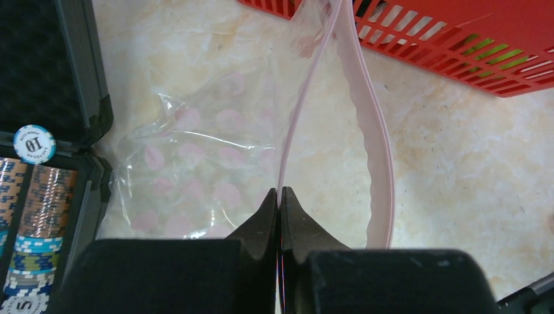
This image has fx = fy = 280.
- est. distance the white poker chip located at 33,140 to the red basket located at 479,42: 45.6 centimeters
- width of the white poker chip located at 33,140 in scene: 4.1 centimeters
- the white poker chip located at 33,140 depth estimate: 28.3 centimeters
